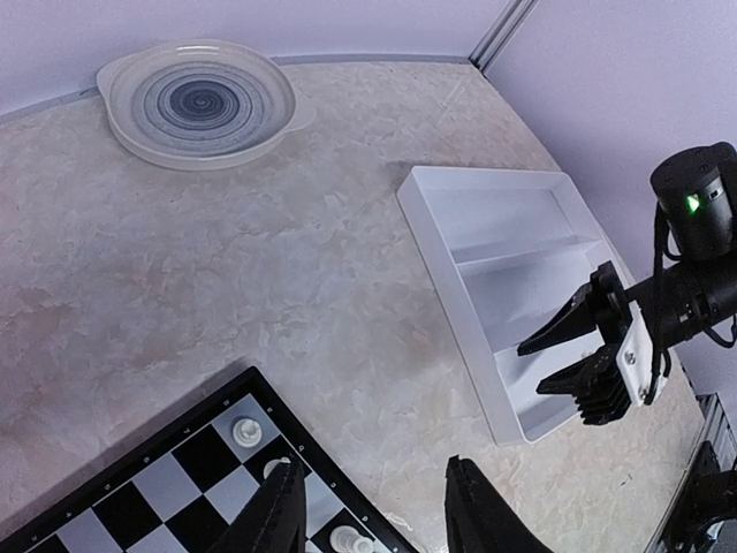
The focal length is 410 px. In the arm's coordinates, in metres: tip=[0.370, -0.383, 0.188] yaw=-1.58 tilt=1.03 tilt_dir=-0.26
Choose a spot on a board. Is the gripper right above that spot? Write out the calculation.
Board: at (169, 498)
Where the gripper would land: (270, 485)
Gap right in the picture ≈ -0.063 m
Gap up in the picture ≈ -0.016 m
Picture right, in the arm's axes = (cos(yaw), sin(yaw)) = (cos(-1.58), sin(-1.58)) = (-0.009, -1.000)
Picture up, in the arm's axes = (-sin(yaw), cos(yaw)) = (1.000, -0.009)
Move = gap right × picture right + gap up × picture up = -0.063 × (-0.009, -1.000) + (-0.016) × (1.000, -0.009) = (-0.015, 0.063) m
Goal = tip + move = (0.370, -0.383) + (-0.015, 0.063) = (0.355, -0.320) m
Length of the move = √((-0.015)² + 0.063²) = 0.065 m
Lined up (within 0.02 m)? 0.065 ≥ 0.02, so no
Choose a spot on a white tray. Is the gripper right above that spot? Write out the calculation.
White tray: at (510, 241)
Where the gripper would land: (270, 485)
Gap right in the picture ≈ 0.238 m
Gap up in the picture ≈ 0.246 m
Picture right, in the arm's axes = (cos(yaw), sin(yaw)) = (cos(-1.58), sin(-1.58)) = (-0.009, -1.000)
Picture up, in the arm's axes = (-sin(yaw), cos(yaw)) = (1.000, -0.009)
Move = gap right × picture right + gap up × picture up = 0.238 × (-0.009, -1.000) + 0.246 × (1.000, -0.009) = (0.244, -0.240) m
Goal = tip + move = (0.370, -0.383) + (0.244, -0.240) = (0.614, -0.623) m
Length of the move = √(0.244² + (-0.240)²) = 0.342 m
Lined up (within 0.02 m)? 0.342 ≥ 0.02, so no
